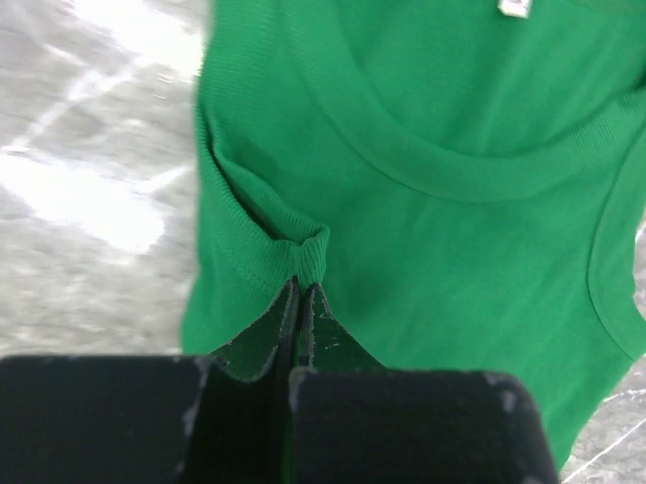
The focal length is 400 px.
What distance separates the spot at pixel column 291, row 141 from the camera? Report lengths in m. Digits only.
0.181

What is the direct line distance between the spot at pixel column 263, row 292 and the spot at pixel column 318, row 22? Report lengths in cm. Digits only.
11.7

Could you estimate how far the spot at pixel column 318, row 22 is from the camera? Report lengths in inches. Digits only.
6.5

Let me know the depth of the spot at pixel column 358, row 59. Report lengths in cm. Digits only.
17.4

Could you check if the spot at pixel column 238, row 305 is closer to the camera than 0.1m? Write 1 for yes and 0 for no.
0

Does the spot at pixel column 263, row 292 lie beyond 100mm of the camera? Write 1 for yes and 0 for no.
1

